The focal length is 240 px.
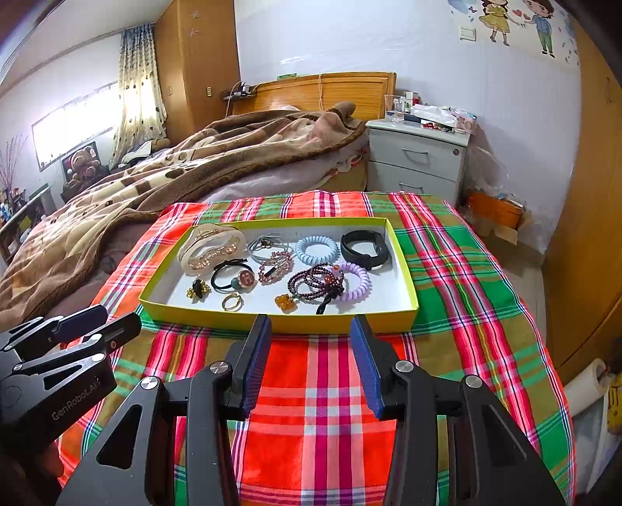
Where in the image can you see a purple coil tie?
[356,282]

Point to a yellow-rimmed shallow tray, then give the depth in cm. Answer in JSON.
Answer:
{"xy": [280, 321], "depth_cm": 19.5}

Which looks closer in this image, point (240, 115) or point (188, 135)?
point (240, 115)

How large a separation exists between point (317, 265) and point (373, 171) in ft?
2.612

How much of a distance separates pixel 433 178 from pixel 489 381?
2.642ft

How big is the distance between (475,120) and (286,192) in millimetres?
946

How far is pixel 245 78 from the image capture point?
5.400 ft

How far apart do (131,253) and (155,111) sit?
2.454 metres

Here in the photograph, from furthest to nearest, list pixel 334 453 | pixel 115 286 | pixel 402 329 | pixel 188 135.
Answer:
pixel 188 135, pixel 115 286, pixel 402 329, pixel 334 453

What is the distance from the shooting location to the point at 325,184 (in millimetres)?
821

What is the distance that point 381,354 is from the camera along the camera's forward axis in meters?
0.081

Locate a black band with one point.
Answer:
(366, 245)

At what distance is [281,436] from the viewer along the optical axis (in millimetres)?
139

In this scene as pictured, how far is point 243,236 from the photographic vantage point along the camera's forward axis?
0.303 m

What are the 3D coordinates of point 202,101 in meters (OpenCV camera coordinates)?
(-0.899, -1.350, 1.540)

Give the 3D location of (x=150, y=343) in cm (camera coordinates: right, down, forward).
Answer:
(-16.6, 8.5, 19.9)

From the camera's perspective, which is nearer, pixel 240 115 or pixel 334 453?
pixel 334 453

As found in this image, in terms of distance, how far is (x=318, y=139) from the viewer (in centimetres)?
81.5

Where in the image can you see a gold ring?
(232, 302)

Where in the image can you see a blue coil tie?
[316, 250]

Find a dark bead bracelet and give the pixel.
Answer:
(315, 280)

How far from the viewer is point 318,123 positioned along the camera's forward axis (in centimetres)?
84.9

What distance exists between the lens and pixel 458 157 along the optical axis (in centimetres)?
66.2
